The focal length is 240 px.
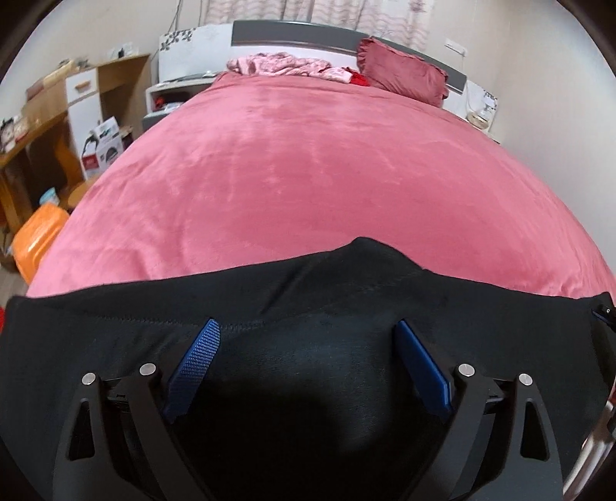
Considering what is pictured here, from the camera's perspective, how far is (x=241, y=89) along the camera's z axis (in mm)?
527

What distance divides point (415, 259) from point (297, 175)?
133 millimetres

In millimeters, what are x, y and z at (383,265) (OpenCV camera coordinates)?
(44, 5, 135)

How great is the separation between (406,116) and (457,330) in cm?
65.6

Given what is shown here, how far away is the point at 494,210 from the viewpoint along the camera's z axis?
257 millimetres

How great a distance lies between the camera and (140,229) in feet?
0.498

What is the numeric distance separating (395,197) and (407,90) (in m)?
1.532

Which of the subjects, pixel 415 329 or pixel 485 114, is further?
pixel 485 114

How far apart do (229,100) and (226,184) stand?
380mm

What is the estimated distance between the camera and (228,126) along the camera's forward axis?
0.299 meters

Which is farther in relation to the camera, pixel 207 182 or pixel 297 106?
pixel 297 106

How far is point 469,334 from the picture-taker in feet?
0.376

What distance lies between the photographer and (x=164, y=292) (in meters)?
0.114

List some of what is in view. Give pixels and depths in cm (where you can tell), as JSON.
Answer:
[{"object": "wooden desk", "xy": [46, 127]}, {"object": "pink bedspread", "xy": [308, 162], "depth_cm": 24.0}, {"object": "red pillow", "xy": [404, 81], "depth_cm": 114.8}, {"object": "orange stool", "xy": [38, 239]}]

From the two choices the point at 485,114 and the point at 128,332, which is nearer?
the point at 128,332

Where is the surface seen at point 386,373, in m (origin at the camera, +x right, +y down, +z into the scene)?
(0.036, 0.055, 0.098)

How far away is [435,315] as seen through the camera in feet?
0.397

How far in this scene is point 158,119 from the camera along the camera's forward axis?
102.5cm
